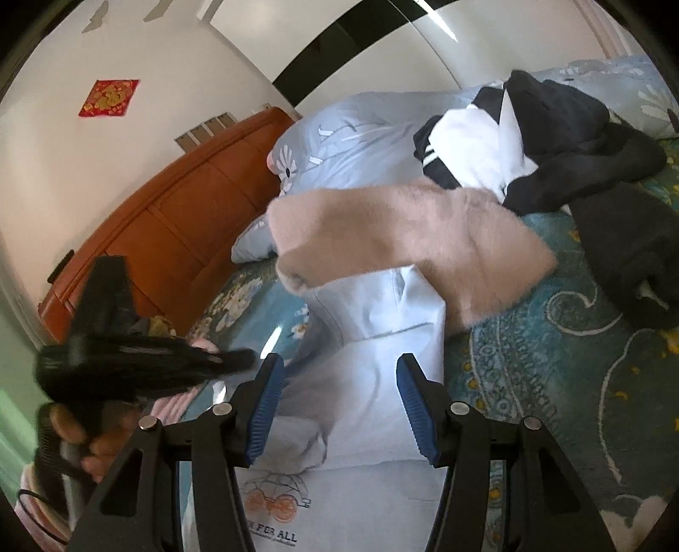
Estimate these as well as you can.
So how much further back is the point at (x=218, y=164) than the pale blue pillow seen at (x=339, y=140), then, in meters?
0.302
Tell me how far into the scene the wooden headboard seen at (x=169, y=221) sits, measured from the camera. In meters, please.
0.896
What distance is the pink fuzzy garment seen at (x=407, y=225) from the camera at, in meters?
0.259
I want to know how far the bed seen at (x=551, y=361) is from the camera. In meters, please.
0.123
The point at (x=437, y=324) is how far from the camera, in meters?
0.178
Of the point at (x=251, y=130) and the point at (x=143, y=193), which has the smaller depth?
point at (x=143, y=193)
